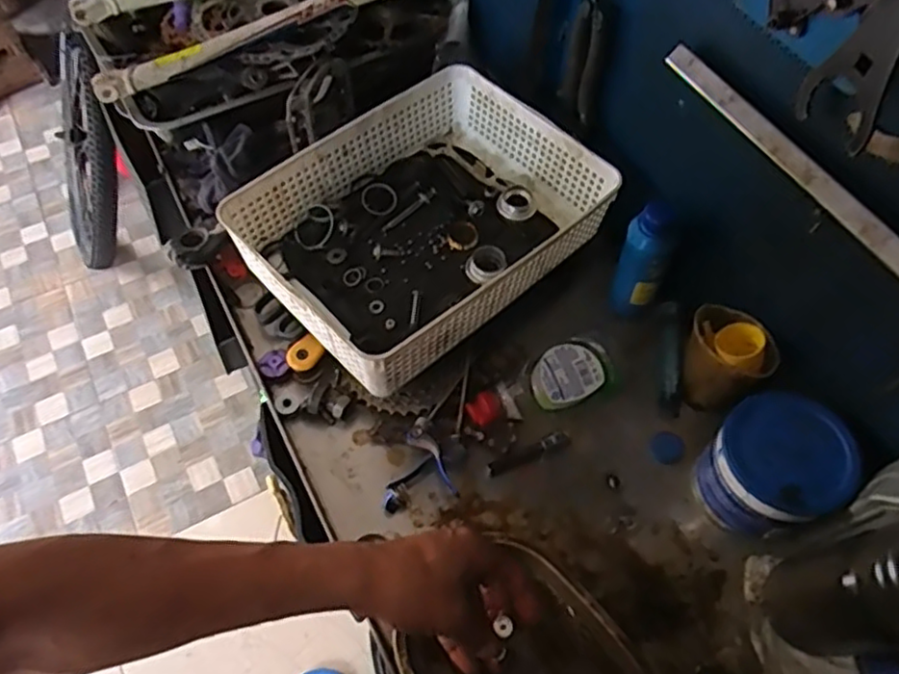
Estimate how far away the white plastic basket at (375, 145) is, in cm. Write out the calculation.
Edge pixels: (289, 313), (546, 118)
Actual span ≈ 32.8 cm
Apparent span = √((546 - 289)² + (313 - 118)²) = 323 px
Focal length ≈ 660 px
Distance from the camera = focal length · actual span / apparent span = 660 · 32.8 / 323 = 67.0 cm
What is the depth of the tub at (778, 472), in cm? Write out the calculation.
Edge pixels: (694, 469), (862, 469)
Actual span ≈ 14.7 cm
Apparent span = 862 - 694 = 168 px
Distance from the camera = focal length · actual span / apparent span = 660 · 14.7 / 168 = 57.8 cm
